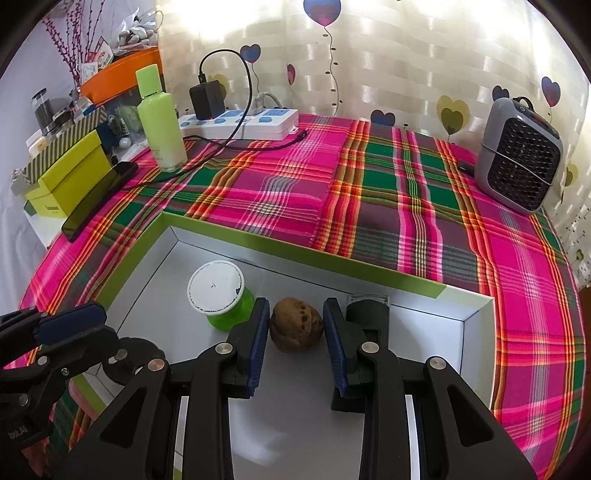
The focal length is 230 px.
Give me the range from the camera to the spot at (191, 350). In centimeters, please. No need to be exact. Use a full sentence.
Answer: The spot at (191, 350) has a depth from the camera of 12 centimeters.
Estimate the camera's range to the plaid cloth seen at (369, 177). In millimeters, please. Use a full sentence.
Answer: In this image, the depth of the plaid cloth seen at (369, 177) is roughly 225 millimeters.
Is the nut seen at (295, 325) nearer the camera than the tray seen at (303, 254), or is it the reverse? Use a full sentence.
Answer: Looking at the nut seen at (295, 325) and the tray seen at (303, 254), the camera sits closer to the nut.
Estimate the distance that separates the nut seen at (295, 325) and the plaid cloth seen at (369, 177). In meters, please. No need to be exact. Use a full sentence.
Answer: From the nut seen at (295, 325) to the plaid cloth seen at (369, 177) it is 0.18 meters.
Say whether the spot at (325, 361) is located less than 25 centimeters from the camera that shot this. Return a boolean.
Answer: True
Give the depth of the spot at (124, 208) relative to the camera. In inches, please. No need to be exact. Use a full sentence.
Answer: The range from the camera to the spot at (124, 208) is 9 inches.
